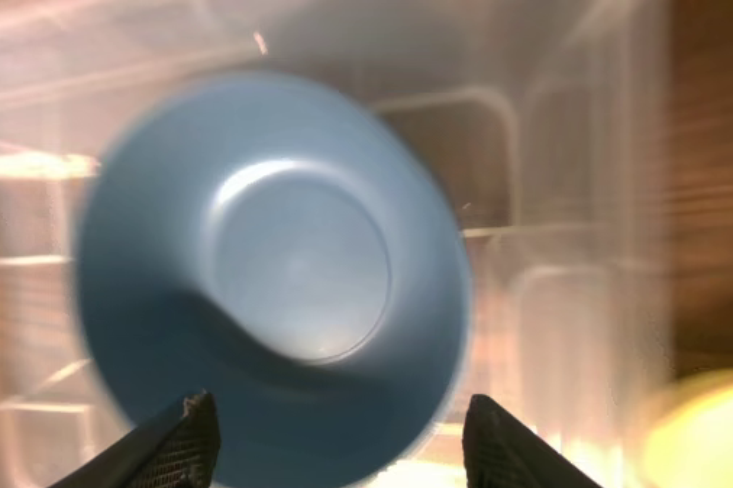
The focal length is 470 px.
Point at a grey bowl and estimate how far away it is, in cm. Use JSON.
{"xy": [273, 275], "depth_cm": 27.4}
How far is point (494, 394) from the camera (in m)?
0.250
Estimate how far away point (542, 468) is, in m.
0.064
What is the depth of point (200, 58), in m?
0.283
